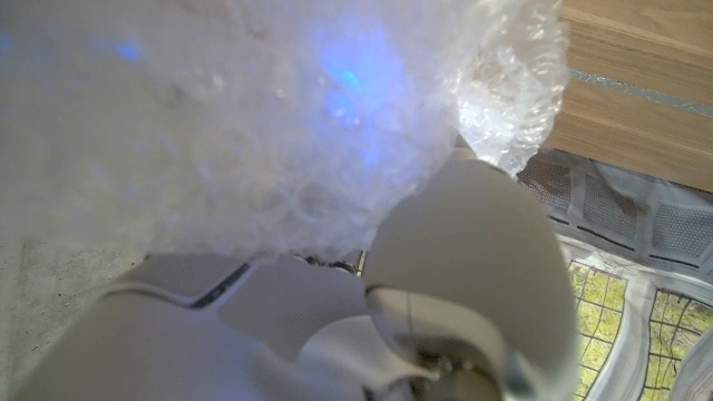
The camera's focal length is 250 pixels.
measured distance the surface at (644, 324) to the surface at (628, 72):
0.62 meters.
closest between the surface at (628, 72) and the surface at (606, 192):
The surface at (628, 72).
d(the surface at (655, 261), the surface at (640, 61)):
0.59 meters.
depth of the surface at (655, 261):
0.60 meters.
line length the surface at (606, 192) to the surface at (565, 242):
0.17 meters.
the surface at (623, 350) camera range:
0.57 meters.
